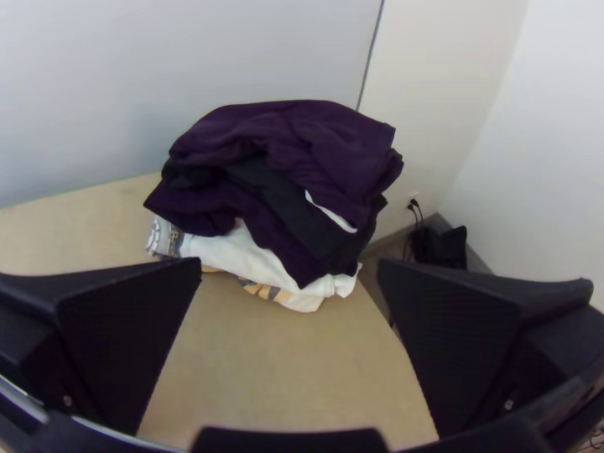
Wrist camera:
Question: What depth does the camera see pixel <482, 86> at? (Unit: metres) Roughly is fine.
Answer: 0.94

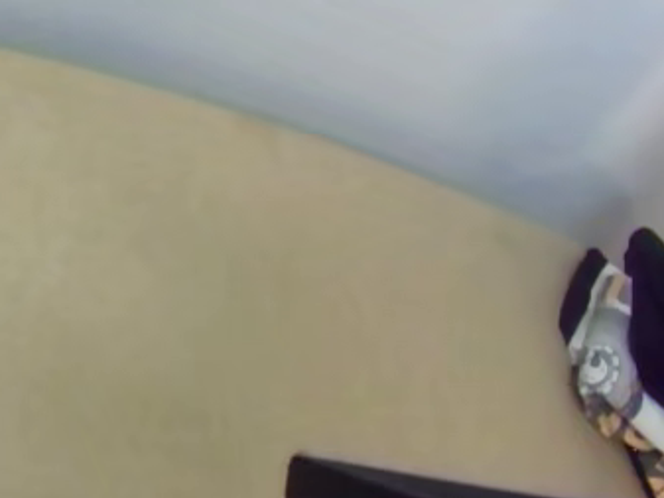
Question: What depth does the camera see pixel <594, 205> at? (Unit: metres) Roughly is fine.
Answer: 0.91

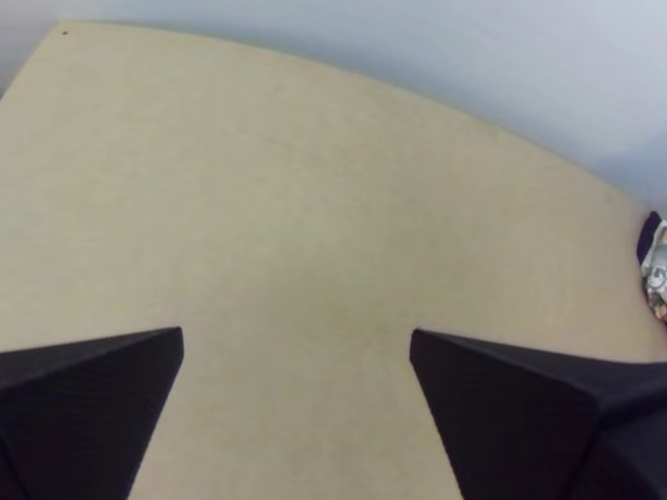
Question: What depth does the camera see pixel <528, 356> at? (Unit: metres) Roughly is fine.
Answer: 0.07

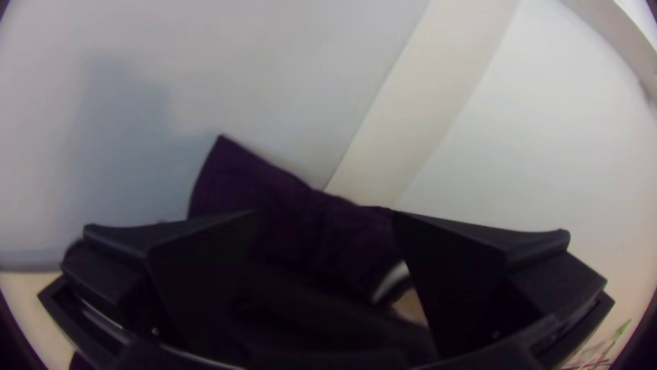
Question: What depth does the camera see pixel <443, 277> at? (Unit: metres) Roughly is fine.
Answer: 0.07

